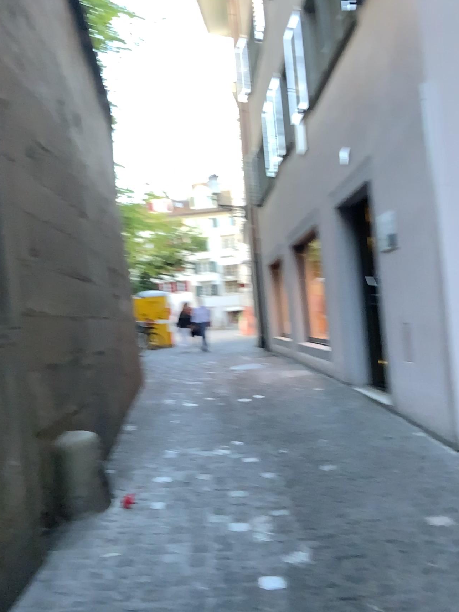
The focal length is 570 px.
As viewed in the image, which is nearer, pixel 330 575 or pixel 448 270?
pixel 330 575

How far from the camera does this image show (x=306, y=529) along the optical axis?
9.45 feet

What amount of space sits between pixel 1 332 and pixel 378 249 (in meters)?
2.78

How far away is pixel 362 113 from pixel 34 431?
133 inches

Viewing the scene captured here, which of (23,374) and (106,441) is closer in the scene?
(23,374)

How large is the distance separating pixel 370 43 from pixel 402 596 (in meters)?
3.59

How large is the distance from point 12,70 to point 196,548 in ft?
8.73

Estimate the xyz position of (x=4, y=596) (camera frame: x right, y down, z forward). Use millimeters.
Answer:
(-901, 1165, 2292)

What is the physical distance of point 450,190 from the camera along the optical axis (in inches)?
150

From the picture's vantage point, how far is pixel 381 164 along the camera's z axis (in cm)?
419

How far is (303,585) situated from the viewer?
234cm

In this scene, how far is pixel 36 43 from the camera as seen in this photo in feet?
11.5

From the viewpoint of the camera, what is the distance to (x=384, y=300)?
13.7ft

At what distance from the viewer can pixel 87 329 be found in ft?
12.6

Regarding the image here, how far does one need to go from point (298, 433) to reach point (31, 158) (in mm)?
2939

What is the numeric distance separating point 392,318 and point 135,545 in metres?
2.33

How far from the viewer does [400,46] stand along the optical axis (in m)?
3.97

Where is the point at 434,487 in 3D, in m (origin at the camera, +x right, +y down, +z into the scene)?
(1.20, 1.05, 3.32)

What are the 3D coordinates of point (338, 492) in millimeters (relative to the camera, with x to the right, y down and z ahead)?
(637, 1088, 3330)

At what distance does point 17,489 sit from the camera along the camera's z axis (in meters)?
2.34

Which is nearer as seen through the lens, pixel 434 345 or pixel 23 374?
pixel 23 374
